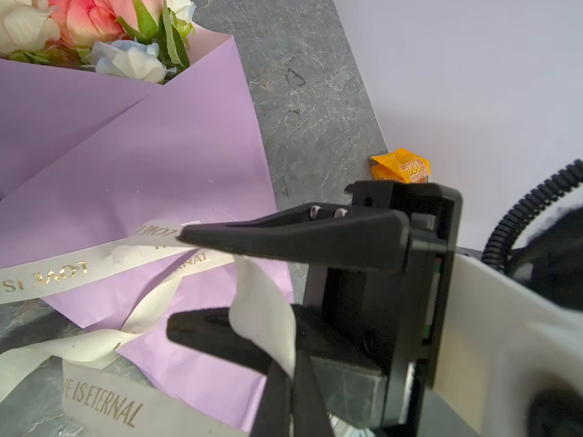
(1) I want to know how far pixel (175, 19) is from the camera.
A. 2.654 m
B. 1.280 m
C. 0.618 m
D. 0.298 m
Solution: D
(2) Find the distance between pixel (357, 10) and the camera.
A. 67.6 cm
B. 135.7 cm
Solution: A
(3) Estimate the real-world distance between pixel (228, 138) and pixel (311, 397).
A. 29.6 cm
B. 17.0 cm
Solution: A
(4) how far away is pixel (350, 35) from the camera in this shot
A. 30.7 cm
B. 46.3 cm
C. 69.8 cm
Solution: C
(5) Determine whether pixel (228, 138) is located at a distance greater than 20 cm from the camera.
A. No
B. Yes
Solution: B
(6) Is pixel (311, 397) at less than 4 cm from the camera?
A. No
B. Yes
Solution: A
